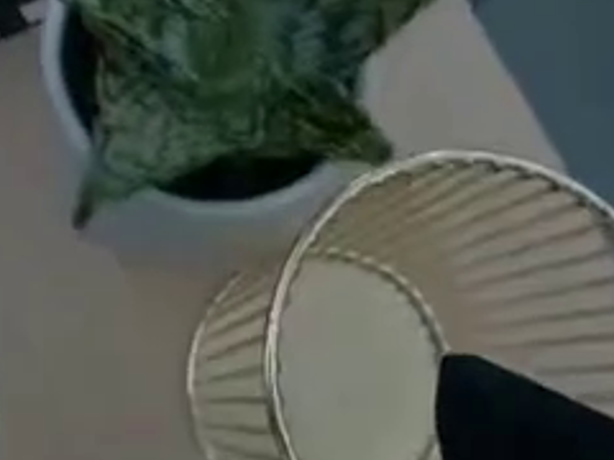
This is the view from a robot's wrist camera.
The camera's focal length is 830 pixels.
Does the surface at (541, 402) sit beyond the 2 inches mark from the camera? Return a boolean. True
Report the depth value at the surface at (395, 118). Roughly is fine. 10 inches
What is the distance between the camera and the surface at (466, 313)? Roughly is fine. 10 inches
How far does the surface at (492, 279) lie from the point of view of this shot? Roughly is fine. 10 inches
Is the surface at (579, 11) further away from the camera than the surface at (162, 54)? Return a boolean. True
